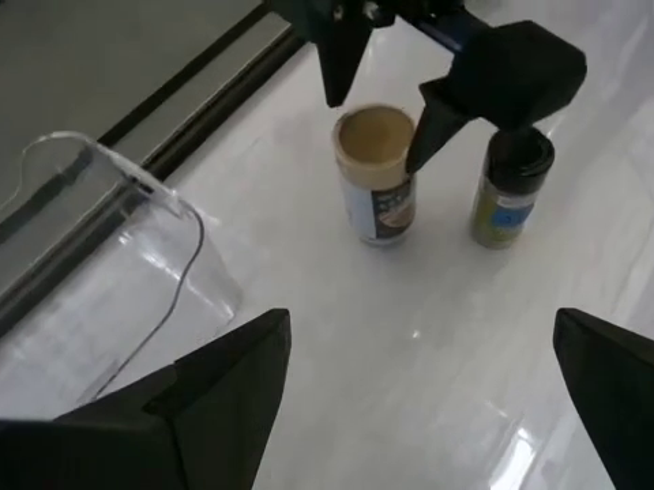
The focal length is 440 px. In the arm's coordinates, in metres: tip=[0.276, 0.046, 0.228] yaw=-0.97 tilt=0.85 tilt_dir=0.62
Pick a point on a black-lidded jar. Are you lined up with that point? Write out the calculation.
Black-lidded jar: at (521, 154)
Where the gripper would land, going straight down: (406, 433)
Error right in the image ≈ 0.078 m
Error up in the image ≈ 0.160 m
Image right, in the arm's axes = (cos(yaw), sin(yaw)) = (cos(-0.97), sin(-0.97)) = (0.565, -0.825)
Image up, in the arm's axes = (-sin(yaw), cos(yaw)) = (0.825, 0.565)
Move = error right * image right + error up * image up = 0.078 * (0.565, -0.825) + 0.160 * (0.825, 0.565) = (0.176, 0.026) m
Target = tip + move = (0.276, 0.046) + (0.176, 0.026) = (0.452, 0.072) m
Length of the move = sqrt(0.176^2 + 0.026^2) = 0.178 m
Lined up (within 0.02 m)? 0.178 >= 0.02, so no
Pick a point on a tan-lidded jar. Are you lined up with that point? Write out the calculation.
Tan-lidded jar: at (372, 135)
Where the gripper would land, going straight down: (406, 433)
Error right in the image ≈ -0.021 m
Error up in the image ≈ 0.179 m
Image right, in the arm's axes = (cos(yaw), sin(yaw)) = (cos(-0.97), sin(-0.97)) = (0.565, -0.825)
Image up, in the arm's axes = (-sin(yaw), cos(yaw)) = (0.825, 0.565)
Move = error right * image right + error up * image up = -0.021 * (0.565, -0.825) + 0.179 * (0.825, 0.565) = (0.136, 0.118) m
Target = tip + move = (0.276, 0.046) + (0.136, 0.118) = (0.412, 0.164) m
Length of the move = sqrt(0.136^2 + 0.118^2) = 0.180 m
Lined up (within 0.02 m)? 0.180 >= 0.02, so no
